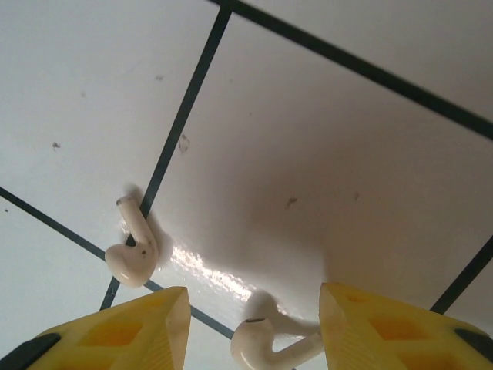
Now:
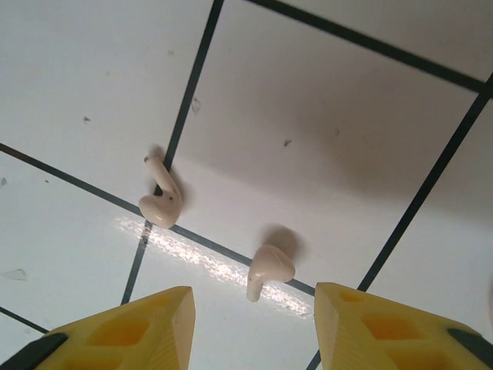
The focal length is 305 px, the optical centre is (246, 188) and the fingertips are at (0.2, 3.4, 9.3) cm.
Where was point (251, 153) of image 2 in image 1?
[246, 209]
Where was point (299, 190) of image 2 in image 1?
[299, 259]
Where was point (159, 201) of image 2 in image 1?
[129, 255]
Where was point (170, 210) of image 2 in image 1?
[141, 267]
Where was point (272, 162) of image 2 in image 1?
[270, 222]
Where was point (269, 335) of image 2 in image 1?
out of view
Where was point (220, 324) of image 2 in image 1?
out of view
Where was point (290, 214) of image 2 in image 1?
[281, 285]
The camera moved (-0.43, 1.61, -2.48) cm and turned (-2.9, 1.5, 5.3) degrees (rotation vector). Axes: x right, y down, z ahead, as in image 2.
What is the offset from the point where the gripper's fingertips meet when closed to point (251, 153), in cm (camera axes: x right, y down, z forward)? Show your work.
In image 1: (246, 209)
Lens distortion: small
With the camera's turn undone = (246, 209) rotated by (2.9, -1.5, -5.3) degrees = (239, 194)
Disparity in y = 194 - 153 = 41 px
Pixels from centre = 194 - 188 = 6 px
Depth = (focal length * move down - pixels from centre * move ahead) / disparity = (305 * 1.61 - 6 * (-2.48)) / 41 = (491.05 - (-14.88)) / 41 = 505.93 / 41 = 12.3 cm
Right of the camera = (x - centre x) * depth / focal length = (251 - 246) * 12.3 / 305 = 0.2 cm
Down from the camera = (y - centre y) * depth / focal length = (153 - 188) * 12.3 / 305 = -1.4 cm
From the fingertips = (right, down, depth) - fingertips = (0.2, -1.4, 12.3) - (0.2, 3.4, 9.3) = (0.0, -4.8, 3.0) cm
Between the fingers? no
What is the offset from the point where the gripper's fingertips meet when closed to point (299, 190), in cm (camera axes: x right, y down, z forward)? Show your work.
In image 1: (299, 259)
Lens distortion: small
With the camera's turn undone = (299, 259) rotated by (2.9, -1.5, -5.3) degrees = (296, 238)
Disparity in y = 238 - 190 = 48 px
Pixels from centre = 238 - 188 = 50 px
Depth = (focal length * move down - pixels from centre * move ahead) / disparity = (305 * 1.61 - 50 * (-2.48)) / 48 = (491.05 - (-124)) / 48 = 615.05 / 48 = 12.8 cm
Right of the camera = (x - centre x) * depth / focal length = (299 - 246) * 12.8 / 305 = 2.2 cm
Down from the camera = (y - centre y) * depth / focal length = (190 - 188) * 12.8 / 305 = 0.1 cm
From the fingertips = (right, down, depth) - fingertips = (2.2, 0.1, 12.8) - (0.2, 3.4, 9.3) = (2.0, -3.3, 3.5) cm
Between the fingers? no
